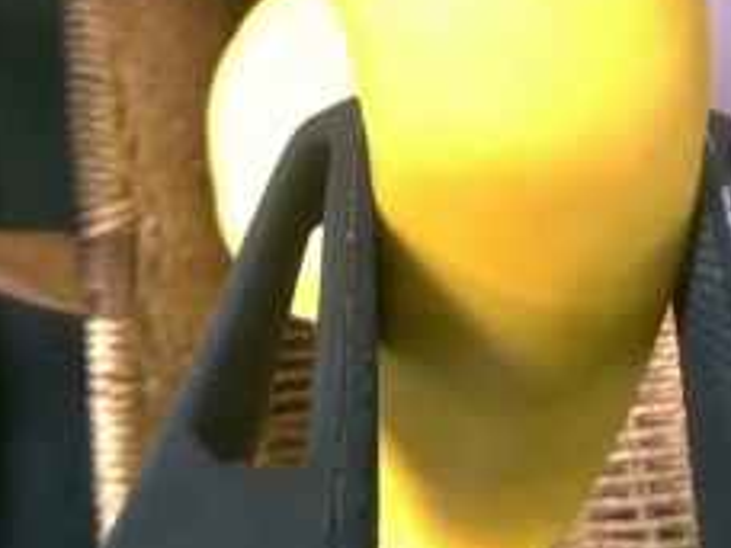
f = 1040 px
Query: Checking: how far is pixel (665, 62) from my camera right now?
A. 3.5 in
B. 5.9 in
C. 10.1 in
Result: A.
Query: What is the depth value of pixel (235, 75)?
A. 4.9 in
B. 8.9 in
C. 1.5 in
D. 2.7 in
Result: B.
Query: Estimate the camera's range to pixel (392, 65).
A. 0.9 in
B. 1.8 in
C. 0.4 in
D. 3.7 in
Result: D.
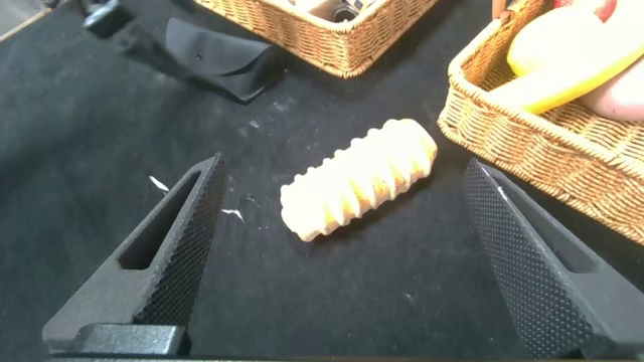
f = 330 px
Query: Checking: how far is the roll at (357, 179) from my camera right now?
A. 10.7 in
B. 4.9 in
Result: A.
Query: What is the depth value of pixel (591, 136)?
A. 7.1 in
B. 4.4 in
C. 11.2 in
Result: C.
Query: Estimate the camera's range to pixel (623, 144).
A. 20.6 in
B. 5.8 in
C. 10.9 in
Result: C.
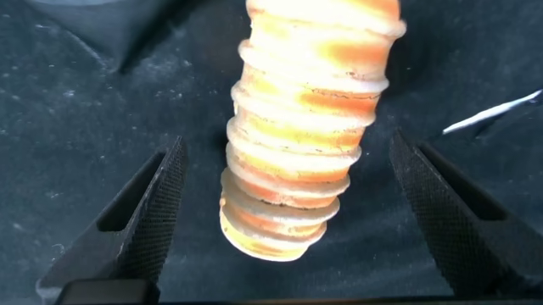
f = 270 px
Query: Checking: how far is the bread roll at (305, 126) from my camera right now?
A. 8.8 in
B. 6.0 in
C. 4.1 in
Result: C.
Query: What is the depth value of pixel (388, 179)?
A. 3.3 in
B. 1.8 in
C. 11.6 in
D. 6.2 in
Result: D.
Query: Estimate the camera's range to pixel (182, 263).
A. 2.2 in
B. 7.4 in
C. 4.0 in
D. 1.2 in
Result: B.
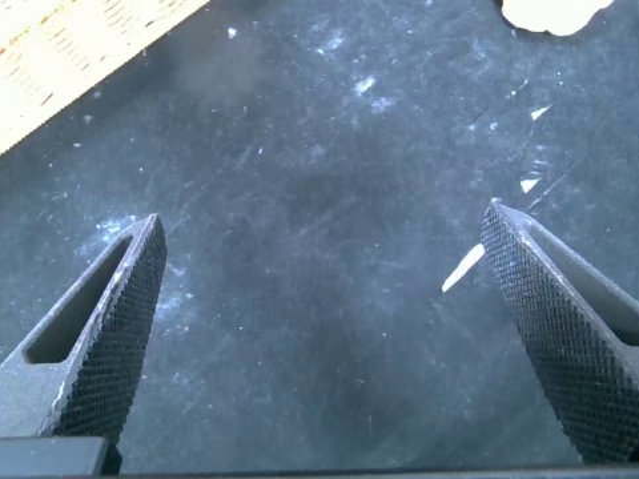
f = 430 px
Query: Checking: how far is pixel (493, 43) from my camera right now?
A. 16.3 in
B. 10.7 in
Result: B.
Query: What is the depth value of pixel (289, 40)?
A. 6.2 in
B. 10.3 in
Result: B.
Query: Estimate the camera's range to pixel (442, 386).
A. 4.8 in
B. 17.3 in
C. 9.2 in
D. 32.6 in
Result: C.
